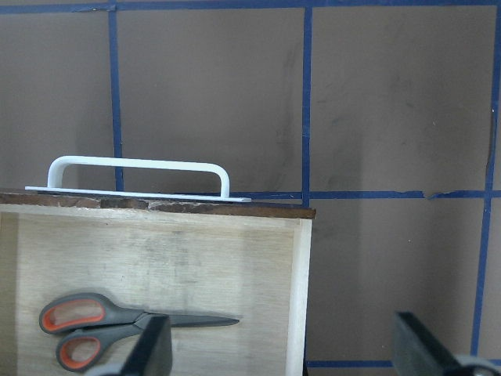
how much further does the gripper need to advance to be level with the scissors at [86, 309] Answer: I'd say 7.8 inches.
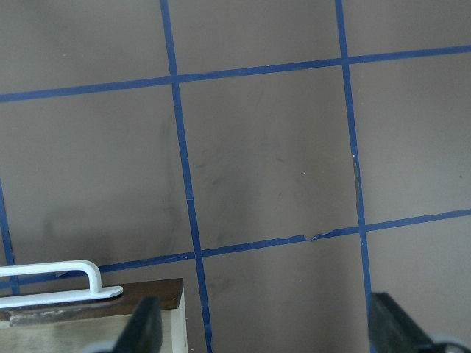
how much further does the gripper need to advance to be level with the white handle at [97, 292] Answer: I'd say 6.0 inches.
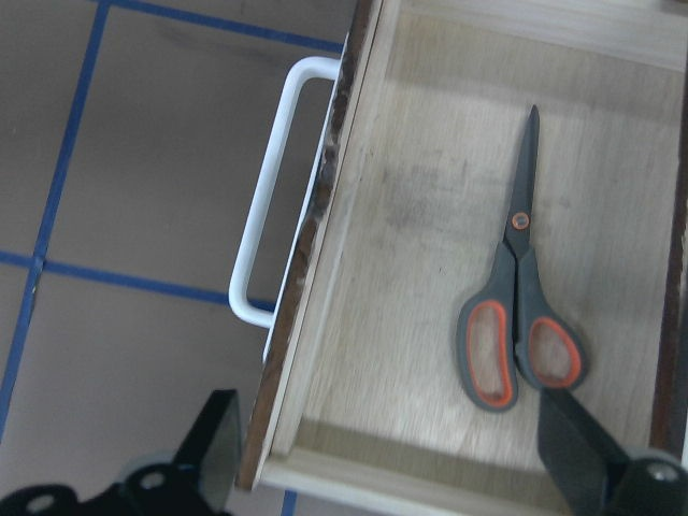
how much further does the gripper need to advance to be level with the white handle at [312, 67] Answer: I'd say 6.1 inches.
